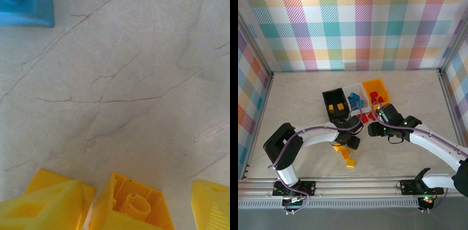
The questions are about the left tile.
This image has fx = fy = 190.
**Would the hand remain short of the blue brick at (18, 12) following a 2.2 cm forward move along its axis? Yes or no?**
no

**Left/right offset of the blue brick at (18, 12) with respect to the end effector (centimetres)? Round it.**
4 cm left

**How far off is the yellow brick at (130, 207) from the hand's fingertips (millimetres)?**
8 mm

